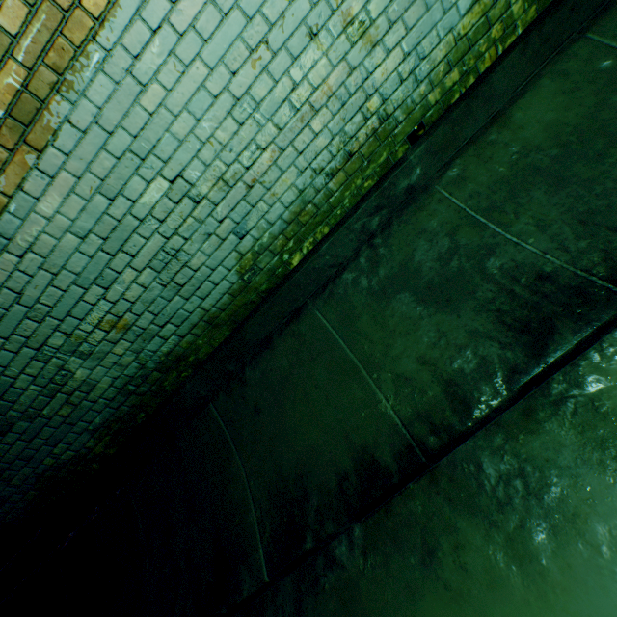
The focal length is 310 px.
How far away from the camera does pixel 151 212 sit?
6.42 ft

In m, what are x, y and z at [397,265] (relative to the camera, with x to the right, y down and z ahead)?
(0.64, -0.31, 2.23)

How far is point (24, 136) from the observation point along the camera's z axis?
1.58 meters

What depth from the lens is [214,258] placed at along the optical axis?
2240 mm

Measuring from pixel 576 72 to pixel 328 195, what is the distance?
5.64 ft

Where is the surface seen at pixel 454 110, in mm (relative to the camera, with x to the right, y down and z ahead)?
(994, -1348, 2100)

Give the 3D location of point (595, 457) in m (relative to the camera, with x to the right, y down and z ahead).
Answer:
(1.23, 0.64, 1.33)

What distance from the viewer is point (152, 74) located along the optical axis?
5.28 feet

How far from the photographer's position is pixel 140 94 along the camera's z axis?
164cm

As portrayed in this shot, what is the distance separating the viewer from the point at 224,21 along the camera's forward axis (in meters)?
1.58

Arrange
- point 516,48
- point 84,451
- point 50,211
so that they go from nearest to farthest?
point 50,211 < point 516,48 < point 84,451

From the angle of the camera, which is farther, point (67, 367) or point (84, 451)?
point (84, 451)

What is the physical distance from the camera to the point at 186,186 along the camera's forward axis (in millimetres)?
1938

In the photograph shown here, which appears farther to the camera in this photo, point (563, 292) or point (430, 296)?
point (430, 296)

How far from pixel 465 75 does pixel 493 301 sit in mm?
1553

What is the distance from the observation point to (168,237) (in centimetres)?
207

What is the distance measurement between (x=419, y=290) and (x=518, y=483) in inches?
46.2

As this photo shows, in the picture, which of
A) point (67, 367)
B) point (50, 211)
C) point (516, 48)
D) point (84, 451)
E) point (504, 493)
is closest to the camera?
point (504, 493)

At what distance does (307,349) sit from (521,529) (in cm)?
156

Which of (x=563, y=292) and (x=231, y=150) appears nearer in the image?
(x=563, y=292)

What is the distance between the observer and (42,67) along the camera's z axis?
1470 mm

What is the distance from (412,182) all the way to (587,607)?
2.34m

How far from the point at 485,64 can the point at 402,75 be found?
63 centimetres
